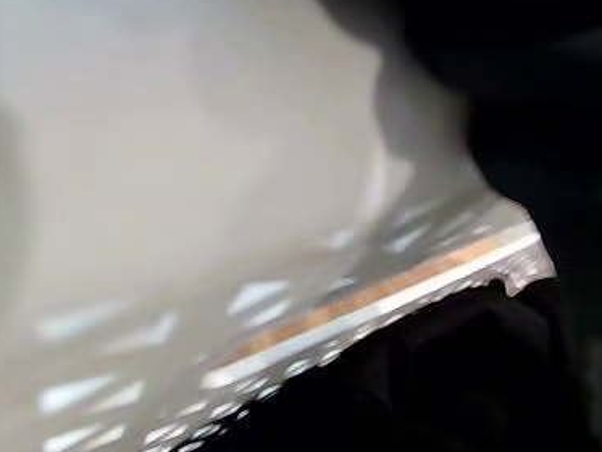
depth from camera for the spot at x=451, y=96
(1) 0.063 m (2) 0.042 m
1
Distance from camera to the spot at x=278, y=84: does it exceed 0.06 m?
(1) Yes (2) No
2
Please tell me the depth of the spot at x=8, y=420 as seen from the camera.
(1) 0.161 m (2) 0.079 m
2
The spot at x=273, y=265 is how far from the spot at x=278, y=84?
(1) 0.041 m (2) 0.079 m
1
What depth does the camera see the spot at x=431, y=126 at?
(1) 0.114 m (2) 0.065 m
2
Please report the distance between the lens and the spot at x=152, y=275.
(1) 0.037 m (2) 0.069 m
2
